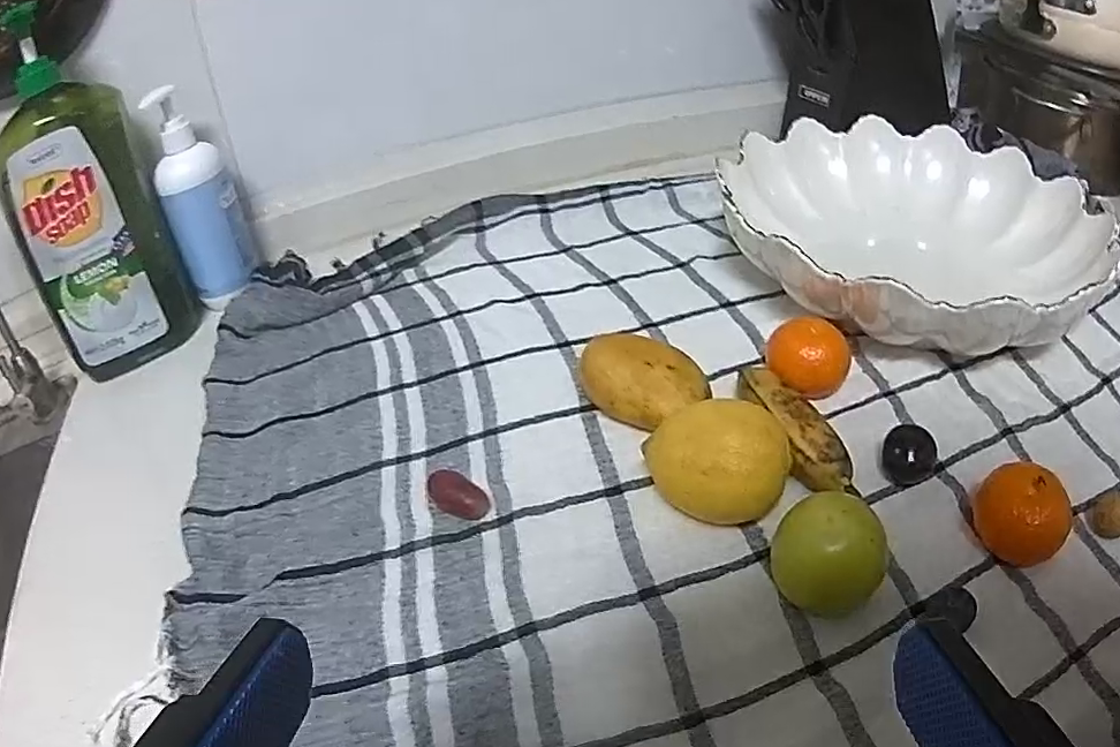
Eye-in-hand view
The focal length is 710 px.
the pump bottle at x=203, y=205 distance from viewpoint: 46.0 cm
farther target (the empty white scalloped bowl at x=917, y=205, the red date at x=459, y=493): the empty white scalloped bowl
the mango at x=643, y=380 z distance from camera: 35.3 cm
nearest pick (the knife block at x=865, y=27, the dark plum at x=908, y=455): the dark plum
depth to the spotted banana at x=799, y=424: 32.9 cm
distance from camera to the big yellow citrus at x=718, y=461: 28.9 cm
